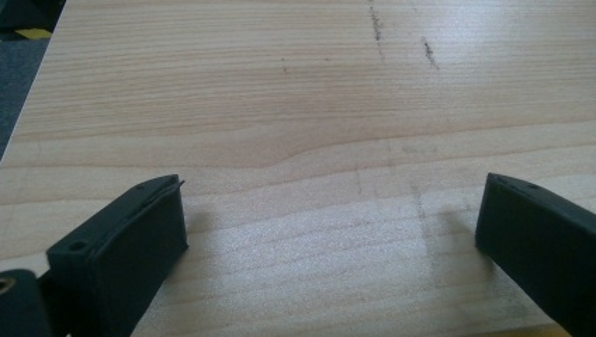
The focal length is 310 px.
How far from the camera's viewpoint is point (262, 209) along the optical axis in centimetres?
10.5

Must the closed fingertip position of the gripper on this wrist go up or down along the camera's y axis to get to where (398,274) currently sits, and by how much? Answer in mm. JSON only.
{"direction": "down", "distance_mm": 26}

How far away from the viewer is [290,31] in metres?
0.142

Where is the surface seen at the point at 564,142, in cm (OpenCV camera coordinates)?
(10.2, -1.0, 11.6)

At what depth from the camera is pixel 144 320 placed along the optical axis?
89mm

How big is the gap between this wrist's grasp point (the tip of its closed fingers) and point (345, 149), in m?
0.017

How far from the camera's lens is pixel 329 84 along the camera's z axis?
0.129 meters

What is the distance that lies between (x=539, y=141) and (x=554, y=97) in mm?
25

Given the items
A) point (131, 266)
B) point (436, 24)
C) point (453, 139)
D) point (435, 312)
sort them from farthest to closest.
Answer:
1. point (436, 24)
2. point (453, 139)
3. point (435, 312)
4. point (131, 266)

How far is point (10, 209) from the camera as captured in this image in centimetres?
10.6

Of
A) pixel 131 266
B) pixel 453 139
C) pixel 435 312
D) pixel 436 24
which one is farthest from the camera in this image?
pixel 436 24

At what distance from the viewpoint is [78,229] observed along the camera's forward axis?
0.061 meters

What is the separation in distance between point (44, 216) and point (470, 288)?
143 millimetres

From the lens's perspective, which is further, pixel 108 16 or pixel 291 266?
pixel 108 16

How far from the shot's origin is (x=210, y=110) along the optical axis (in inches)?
4.87

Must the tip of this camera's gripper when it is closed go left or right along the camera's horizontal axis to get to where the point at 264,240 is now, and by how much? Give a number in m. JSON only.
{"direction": "left", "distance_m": 0.020}

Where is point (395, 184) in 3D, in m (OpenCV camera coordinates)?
(0.035, 0.006, 0.109)

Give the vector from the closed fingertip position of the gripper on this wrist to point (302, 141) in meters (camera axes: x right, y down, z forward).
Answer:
(-0.008, -0.018, 0.003)

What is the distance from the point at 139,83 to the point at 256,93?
5.1 cm

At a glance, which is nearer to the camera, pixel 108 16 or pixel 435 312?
pixel 435 312

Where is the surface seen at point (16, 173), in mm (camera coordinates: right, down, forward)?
(-104, 2, 112)

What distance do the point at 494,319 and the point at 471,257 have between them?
0.018 m

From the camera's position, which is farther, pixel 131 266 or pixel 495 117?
pixel 495 117

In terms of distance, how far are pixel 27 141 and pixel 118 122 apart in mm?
35

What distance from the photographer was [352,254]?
0.322ft

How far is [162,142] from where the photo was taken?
0.385ft

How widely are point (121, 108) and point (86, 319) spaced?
9.3cm
